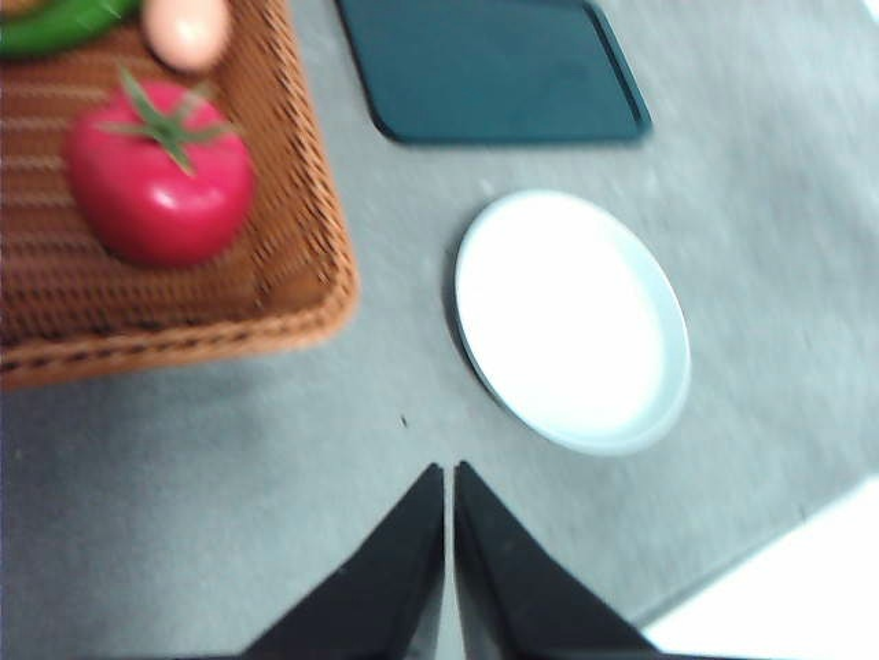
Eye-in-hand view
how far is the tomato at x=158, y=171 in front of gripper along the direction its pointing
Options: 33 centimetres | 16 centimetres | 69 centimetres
16 centimetres
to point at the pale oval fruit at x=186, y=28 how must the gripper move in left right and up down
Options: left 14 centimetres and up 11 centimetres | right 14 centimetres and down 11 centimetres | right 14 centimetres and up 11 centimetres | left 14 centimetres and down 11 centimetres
left 14 centimetres and up 11 centimetres
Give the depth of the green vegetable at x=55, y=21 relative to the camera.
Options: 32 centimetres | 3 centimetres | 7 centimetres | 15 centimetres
32 centimetres
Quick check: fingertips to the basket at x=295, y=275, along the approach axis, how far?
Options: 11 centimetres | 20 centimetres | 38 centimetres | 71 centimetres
20 centimetres
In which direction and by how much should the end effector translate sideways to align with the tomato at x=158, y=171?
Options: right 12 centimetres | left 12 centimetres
left 12 centimetres
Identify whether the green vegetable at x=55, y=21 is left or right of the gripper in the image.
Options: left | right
left
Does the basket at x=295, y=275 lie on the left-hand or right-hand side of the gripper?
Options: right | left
left
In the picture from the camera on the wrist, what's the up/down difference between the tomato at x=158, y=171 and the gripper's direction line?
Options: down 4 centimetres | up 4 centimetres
up 4 centimetres
